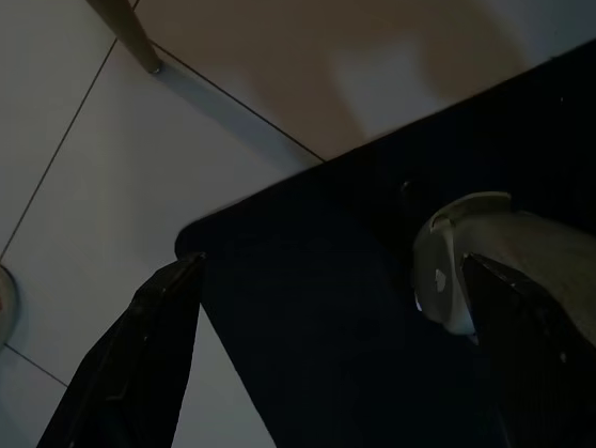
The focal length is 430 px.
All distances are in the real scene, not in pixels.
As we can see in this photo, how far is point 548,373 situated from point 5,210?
0.771 meters

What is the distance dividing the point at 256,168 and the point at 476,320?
55.8 centimetres

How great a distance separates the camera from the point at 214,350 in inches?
27.22

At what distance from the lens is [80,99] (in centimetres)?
63.2

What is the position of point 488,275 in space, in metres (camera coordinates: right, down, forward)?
(0.044, 0.012, 0.098)

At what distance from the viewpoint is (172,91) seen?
0.629m

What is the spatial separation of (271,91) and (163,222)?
0.259 metres

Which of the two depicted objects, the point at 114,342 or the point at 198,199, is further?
the point at 198,199

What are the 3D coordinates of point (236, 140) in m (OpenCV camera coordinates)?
(-0.092, -0.125, 0.641)

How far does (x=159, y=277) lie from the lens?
94mm

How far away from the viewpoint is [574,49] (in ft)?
1.948

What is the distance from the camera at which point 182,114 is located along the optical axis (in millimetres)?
636

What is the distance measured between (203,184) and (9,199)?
0.304m

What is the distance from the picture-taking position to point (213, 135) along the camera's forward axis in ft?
2.103

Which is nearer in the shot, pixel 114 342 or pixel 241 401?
pixel 114 342

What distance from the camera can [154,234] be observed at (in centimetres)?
66.9

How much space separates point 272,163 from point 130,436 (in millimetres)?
586

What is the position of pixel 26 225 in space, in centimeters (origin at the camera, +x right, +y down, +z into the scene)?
(-41.9, 0.2, 65.7)

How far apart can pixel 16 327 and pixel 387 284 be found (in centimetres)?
59.3

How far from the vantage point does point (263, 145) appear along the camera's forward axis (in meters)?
0.641
